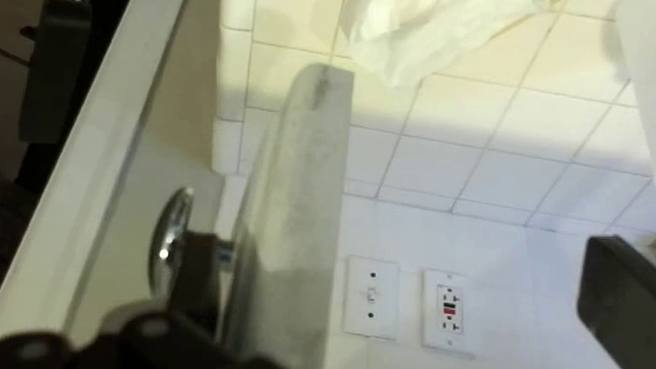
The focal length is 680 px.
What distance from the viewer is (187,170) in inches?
39.02

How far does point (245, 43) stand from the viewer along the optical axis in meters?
0.80

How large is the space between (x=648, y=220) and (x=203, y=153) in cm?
64.5

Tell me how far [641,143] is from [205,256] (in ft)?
2.75

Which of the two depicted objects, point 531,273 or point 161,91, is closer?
point 531,273

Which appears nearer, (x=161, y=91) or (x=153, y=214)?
(x=153, y=214)

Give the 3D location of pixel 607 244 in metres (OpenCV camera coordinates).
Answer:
(0.062, 0.013, 0.156)

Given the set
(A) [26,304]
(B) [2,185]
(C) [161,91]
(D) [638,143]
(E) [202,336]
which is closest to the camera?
(E) [202,336]

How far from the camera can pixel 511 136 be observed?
2.884ft

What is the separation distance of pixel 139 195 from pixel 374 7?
0.46m

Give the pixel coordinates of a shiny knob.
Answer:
[169, 240]

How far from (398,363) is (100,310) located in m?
0.38

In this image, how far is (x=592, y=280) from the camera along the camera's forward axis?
16.1 centimetres

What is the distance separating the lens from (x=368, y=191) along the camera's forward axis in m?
1.00

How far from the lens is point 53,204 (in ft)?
2.96

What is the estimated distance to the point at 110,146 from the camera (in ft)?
3.21

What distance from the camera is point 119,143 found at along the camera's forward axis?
986 mm

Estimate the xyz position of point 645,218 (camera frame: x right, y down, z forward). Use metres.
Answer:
(0.443, 0.047, 0.987)
